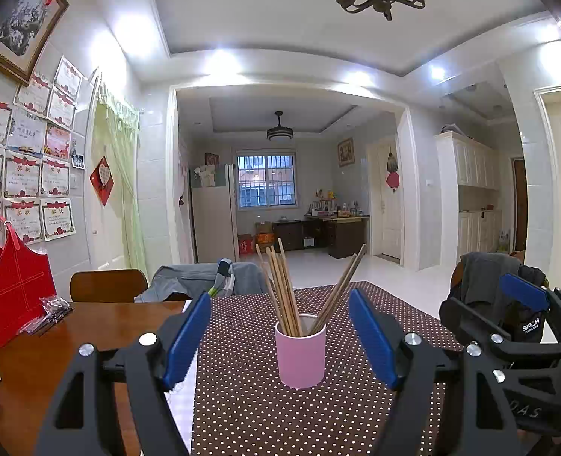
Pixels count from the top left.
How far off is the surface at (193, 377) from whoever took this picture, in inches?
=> 13.5 inches.
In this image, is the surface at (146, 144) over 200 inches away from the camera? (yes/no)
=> No
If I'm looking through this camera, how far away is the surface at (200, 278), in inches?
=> It's about 33.7 inches away.
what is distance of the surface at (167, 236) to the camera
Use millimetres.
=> 2230 millimetres from the camera.
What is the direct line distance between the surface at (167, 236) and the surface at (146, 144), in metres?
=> It comes to 1.015 metres.
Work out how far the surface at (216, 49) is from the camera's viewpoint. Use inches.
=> I'd say 66.5 inches.
